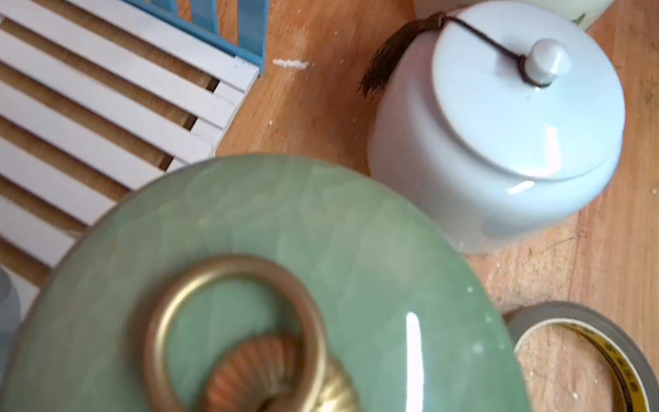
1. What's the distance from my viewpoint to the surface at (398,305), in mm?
About 79 mm
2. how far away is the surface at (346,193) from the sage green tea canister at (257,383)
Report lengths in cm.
About 3.1 cm
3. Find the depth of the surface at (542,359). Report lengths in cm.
About 35.0 cm
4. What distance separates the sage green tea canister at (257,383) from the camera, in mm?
About 68 mm
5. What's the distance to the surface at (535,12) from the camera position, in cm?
About 28.2 cm
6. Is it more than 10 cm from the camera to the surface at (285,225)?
No
